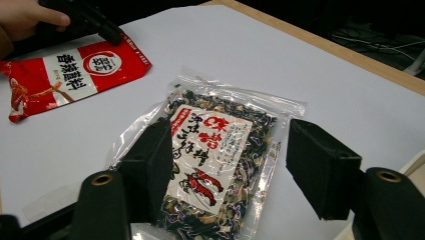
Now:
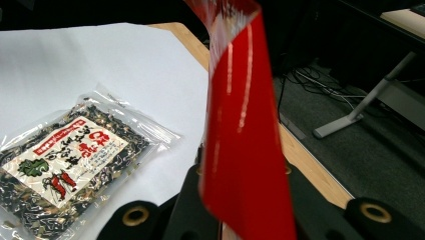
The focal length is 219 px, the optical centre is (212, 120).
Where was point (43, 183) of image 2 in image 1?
[182, 187]
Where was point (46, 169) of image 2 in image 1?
[177, 170]
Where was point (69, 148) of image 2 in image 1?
[190, 141]
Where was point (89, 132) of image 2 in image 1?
[202, 119]
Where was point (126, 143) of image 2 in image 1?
[250, 123]
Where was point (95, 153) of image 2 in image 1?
[222, 141]
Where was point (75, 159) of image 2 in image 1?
[203, 152]
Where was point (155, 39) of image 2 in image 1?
[212, 15]
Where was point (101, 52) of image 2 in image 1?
[165, 39]
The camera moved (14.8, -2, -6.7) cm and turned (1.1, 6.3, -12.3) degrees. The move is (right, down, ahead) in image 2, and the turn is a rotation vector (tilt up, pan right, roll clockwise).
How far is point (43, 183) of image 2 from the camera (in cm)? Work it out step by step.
Match in image 1: (182, 187)
Lens distortion: small
With the camera's turn undone = (182, 187) rotated by (-1.1, -6.3, 12.3) degrees = (142, 183)
Parallax in x = 142 - 43 = 99 px
Pixels from centre = 142 - 212 = -70 px
Depth = (focal length * move right - pixels from centre * move ahead) / parallax = (219 * 14.8 - (-70) * (-6.7)) / 99 = (3241.2 - 469) / 99 = 2772.2 / 99 = 28.0 cm
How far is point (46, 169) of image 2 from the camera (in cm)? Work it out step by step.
Match in image 1: (177, 170)
Lens distortion: small
With the camera's turn undone = (177, 170) rotated by (-1.1, -6.3, 12.3) degrees = (141, 164)
Parallax in x = 141 - 46 = 95 px
Pixels from centre = 141 - 212 = -71 px
Depth = (focal length * move right - pixels from centre * move ahead) / parallax = (219 * 14.8 - (-71) * (-6.7)) / 95 = (3241.2 - 475.7) / 95 = 2765.5 / 95 = 29.1 cm
